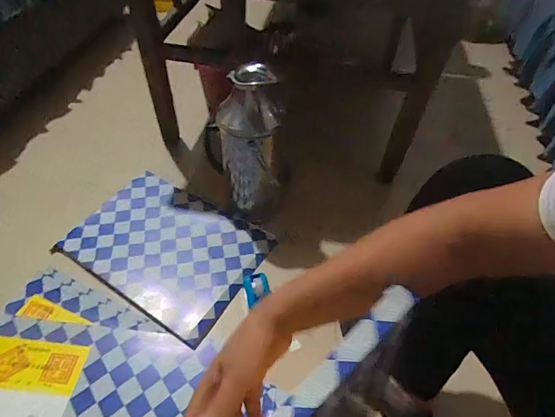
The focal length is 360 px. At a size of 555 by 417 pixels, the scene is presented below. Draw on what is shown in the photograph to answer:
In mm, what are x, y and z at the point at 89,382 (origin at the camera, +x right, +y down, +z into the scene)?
(-351, 325, 675)

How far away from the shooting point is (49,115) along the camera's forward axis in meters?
1.15

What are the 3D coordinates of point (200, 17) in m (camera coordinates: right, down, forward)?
(-0.251, -0.622, 1.179)

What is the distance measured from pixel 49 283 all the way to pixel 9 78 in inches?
25.11

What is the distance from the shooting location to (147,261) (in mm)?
838

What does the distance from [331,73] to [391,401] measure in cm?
97.3

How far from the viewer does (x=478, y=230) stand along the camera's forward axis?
12.89 inches

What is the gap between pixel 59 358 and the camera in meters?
0.70

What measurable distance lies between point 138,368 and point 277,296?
1.545 ft

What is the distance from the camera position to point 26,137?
1.14 metres

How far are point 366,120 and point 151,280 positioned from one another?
0.73 metres

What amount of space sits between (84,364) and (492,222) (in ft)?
2.41

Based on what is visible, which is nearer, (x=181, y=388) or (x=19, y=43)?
(x=181, y=388)

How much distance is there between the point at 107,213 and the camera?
928 millimetres

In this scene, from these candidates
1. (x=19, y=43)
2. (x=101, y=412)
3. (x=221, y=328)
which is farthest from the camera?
(x=19, y=43)

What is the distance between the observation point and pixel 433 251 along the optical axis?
346mm

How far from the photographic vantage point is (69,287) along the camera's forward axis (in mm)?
804

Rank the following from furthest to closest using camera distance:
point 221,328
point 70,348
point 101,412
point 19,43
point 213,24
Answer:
1. point 213,24
2. point 19,43
3. point 221,328
4. point 70,348
5. point 101,412

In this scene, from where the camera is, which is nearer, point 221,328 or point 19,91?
point 221,328

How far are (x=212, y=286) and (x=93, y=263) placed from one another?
11.06 inches

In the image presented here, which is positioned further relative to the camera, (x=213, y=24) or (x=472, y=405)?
(x=213, y=24)

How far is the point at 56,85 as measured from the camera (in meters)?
1.10

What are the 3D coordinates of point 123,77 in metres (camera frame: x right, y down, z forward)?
(-0.447, -0.381, 1.052)
